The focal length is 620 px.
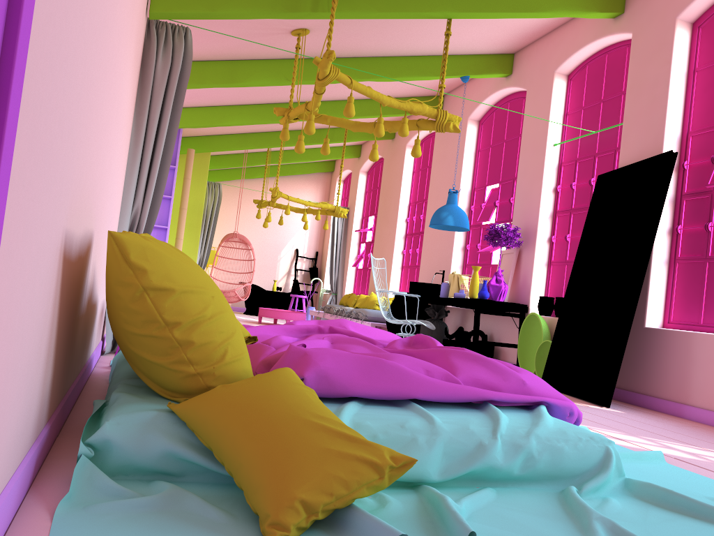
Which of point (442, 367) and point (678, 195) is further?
point (678, 195)

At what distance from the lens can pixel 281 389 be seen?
195 cm

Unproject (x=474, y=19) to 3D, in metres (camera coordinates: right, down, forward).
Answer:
(1.27, -2.77, 6.71)

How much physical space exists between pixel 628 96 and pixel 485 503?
5215 millimetres

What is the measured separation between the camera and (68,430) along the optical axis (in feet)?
7.88

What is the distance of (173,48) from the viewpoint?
5180mm

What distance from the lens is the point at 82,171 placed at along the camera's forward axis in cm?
211

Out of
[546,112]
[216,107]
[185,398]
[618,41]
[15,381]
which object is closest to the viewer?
[15,381]

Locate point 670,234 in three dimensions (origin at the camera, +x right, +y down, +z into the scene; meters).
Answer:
(2.84, -0.37, 5.60)

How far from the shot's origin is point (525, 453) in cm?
234

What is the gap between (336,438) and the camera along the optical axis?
1.77 meters

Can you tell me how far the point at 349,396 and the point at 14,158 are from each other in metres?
1.60

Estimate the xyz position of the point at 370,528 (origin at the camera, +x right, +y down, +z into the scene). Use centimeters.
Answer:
(4, 66, 161)

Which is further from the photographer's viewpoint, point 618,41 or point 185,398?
point 618,41

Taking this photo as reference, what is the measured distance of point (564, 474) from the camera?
2395mm

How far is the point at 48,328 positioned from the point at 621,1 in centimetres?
644

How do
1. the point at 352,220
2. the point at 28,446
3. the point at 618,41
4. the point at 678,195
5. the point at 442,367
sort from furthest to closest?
the point at 352,220 > the point at 618,41 > the point at 678,195 > the point at 442,367 > the point at 28,446

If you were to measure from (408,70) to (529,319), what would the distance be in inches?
135

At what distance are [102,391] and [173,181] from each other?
6.99 meters

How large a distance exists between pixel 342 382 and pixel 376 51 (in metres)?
5.86

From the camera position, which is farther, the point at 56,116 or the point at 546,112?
the point at 546,112

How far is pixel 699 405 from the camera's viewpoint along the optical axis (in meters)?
4.89

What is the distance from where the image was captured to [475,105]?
9067mm
